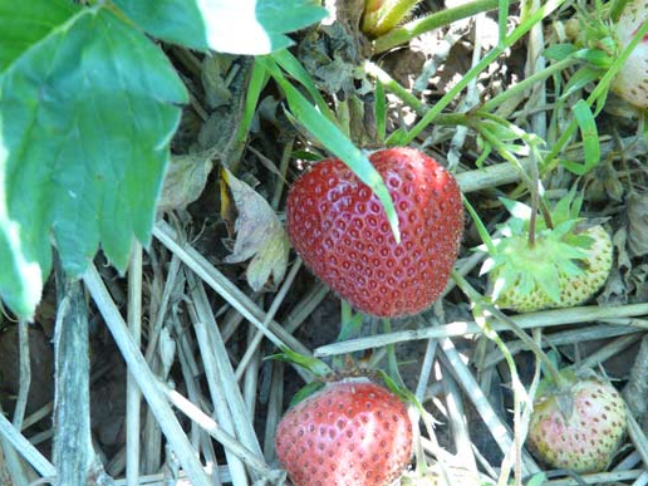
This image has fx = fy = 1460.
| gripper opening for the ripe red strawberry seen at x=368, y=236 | 3.4 centimeters |
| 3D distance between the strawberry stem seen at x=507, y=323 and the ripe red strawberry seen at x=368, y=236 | 3.4 centimeters |
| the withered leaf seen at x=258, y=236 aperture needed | 1.3 centimeters |
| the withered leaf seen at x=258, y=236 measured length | 2.6 centimeters |
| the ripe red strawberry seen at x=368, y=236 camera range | 28.4 centimeters |
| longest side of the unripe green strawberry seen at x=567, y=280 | 2.5 centimeters |
